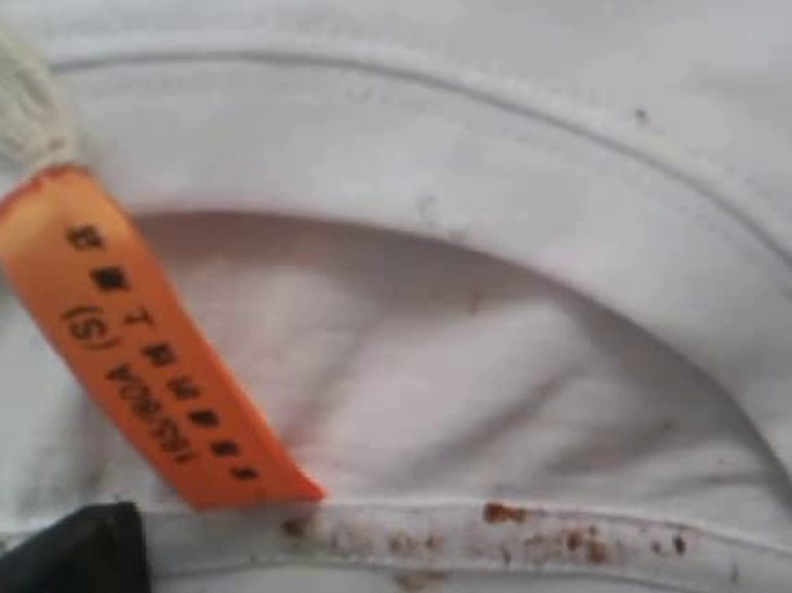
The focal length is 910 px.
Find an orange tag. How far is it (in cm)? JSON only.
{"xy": [141, 342], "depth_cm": 10.2}
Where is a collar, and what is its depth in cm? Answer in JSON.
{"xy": [521, 564], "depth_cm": 12.4}
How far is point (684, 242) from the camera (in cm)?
11.2
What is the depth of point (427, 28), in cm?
10.5
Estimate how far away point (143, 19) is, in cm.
10.4
